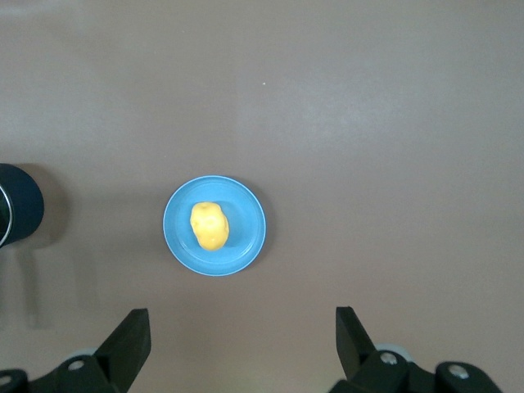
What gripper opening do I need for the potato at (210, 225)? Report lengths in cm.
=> 6.3 cm
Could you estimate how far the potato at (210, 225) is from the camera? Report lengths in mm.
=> 565 mm
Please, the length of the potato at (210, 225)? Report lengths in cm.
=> 9.1 cm
